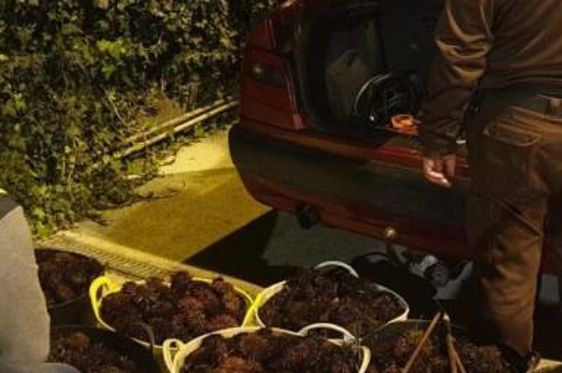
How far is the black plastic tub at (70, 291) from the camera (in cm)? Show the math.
Edge pixels: (60, 249), (60, 326)
Actual size ≈ 26.3 cm
Size in pixels = 326 - 249 = 77 px
Focal length ≈ 1070 px
Depth = focal length × actual size / size in pixels = 1070 × 26.3 / 77 = 365.5 cm
